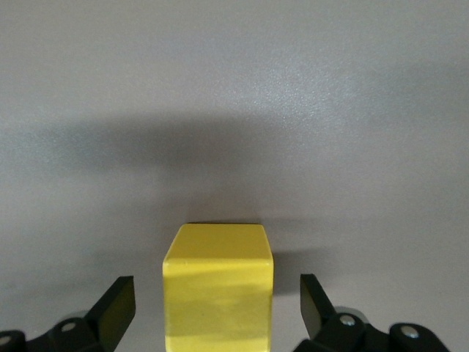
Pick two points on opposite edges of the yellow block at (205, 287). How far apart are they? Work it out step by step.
Real span ≈ 4.9 cm
Edges: (163, 287), (272, 287)
Span in pixels = 272 - 163 = 109 px
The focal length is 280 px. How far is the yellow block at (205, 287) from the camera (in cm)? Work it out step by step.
Depth = focal length * real span / span in pixels = 280 * 4.9 / 109 = 12.6 cm
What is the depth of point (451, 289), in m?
0.176
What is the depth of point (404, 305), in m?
0.177
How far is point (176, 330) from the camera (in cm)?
13.0
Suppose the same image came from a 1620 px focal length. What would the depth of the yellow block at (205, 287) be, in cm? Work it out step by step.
Depth = focal length * real span / span in pixels = 1620 * 4.9 / 109 = 72.8 cm
